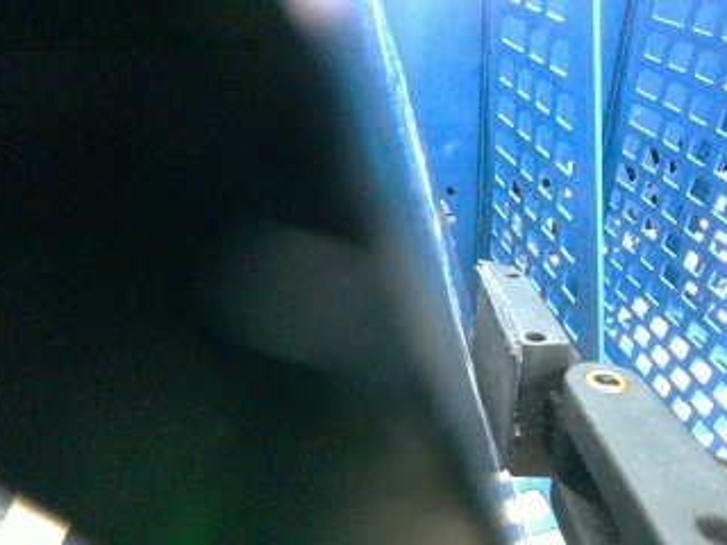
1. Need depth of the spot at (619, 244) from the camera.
It's 303 mm away.
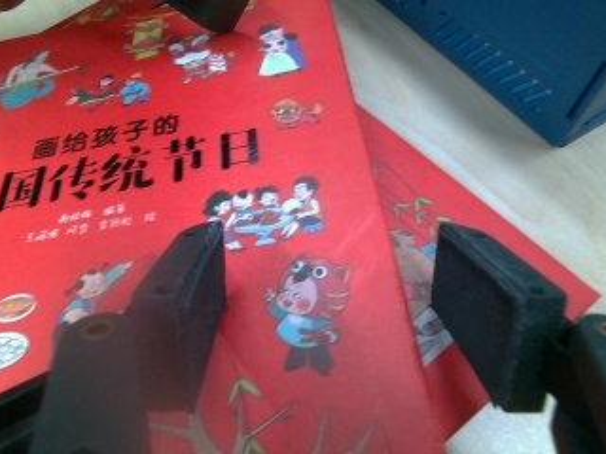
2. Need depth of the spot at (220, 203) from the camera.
It's 105 mm away.
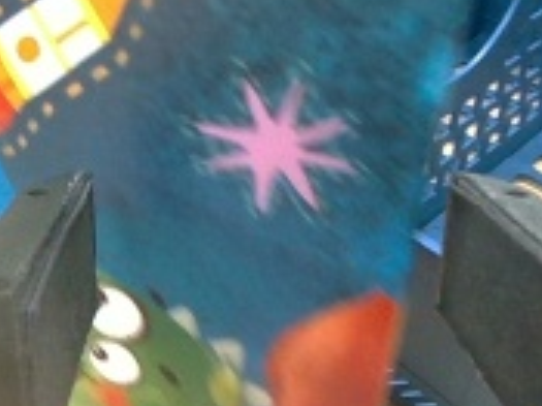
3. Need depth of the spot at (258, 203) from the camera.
It's 118 mm away.
